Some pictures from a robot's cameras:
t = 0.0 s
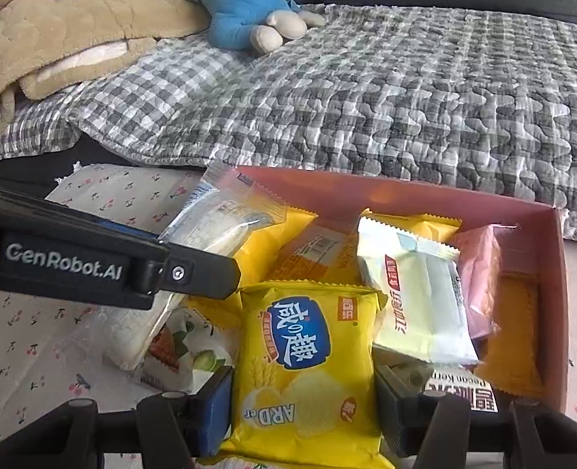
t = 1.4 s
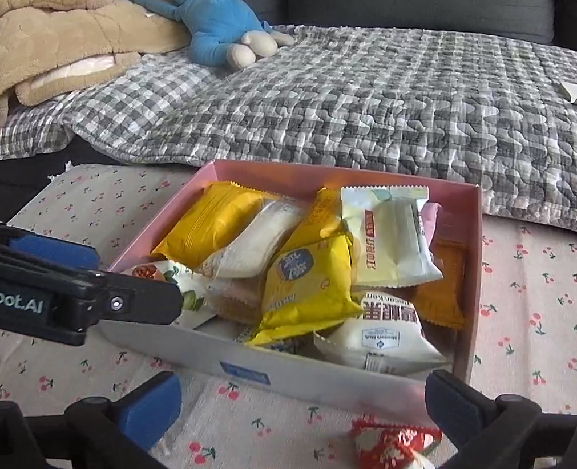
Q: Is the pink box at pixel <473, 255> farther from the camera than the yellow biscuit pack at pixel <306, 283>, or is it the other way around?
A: It would be the pink box.
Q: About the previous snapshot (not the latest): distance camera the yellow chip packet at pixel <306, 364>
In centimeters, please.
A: 13.2 centimeters or so.
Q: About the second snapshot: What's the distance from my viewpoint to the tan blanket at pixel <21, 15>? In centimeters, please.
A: 68.1 centimeters from the camera.
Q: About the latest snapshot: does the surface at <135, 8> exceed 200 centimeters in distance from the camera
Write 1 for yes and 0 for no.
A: 0
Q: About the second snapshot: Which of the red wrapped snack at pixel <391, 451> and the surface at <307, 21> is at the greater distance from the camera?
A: The surface at <307, 21>, I'd say.
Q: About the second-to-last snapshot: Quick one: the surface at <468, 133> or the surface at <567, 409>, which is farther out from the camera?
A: Looks like the surface at <468, 133>.
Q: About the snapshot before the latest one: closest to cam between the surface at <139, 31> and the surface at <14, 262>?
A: Pretty sure it's the surface at <14, 262>.
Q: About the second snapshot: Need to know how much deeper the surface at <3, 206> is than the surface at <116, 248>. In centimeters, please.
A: About 43.0 centimeters further away.
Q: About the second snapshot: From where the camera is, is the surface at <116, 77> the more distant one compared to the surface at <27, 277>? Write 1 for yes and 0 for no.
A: 1
